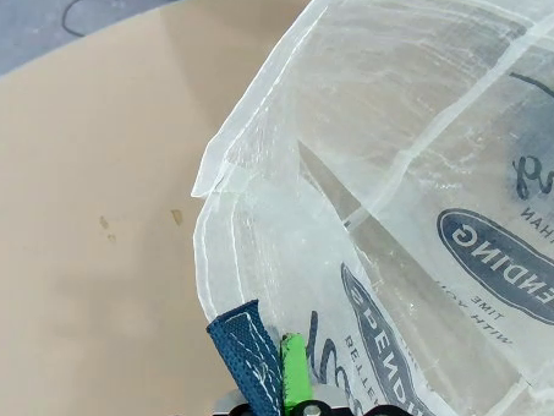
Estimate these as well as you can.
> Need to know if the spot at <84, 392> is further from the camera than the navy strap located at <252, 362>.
Yes.
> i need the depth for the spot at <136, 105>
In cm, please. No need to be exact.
36 cm.
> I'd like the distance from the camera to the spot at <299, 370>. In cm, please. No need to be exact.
12 cm.
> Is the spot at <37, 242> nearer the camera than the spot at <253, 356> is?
No.
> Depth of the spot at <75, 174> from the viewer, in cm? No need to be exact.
34 cm.
